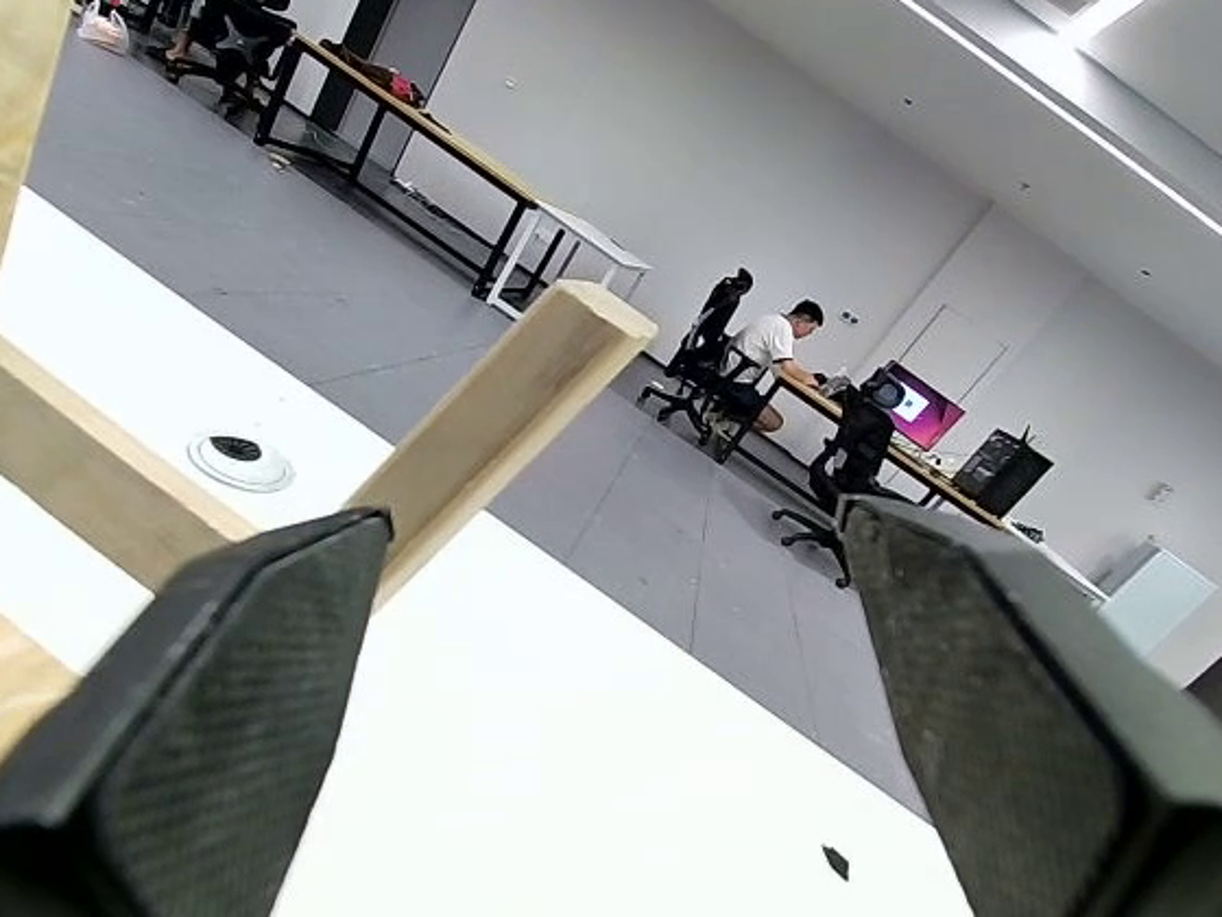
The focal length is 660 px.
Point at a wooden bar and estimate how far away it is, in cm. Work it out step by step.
Pixel: (581, 332)
Endpoints: (448, 396), (520, 467)
Apparent size = √((520 − 448)² + (467 − 396)²) = 101 px
Physical size ≈ 2.3 cm
Depth = focal length × physical size / apparent size = 660 × 2.3 / 101 = 15.0 cm
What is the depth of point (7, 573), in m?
0.242
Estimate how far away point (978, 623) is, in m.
0.066
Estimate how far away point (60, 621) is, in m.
0.240
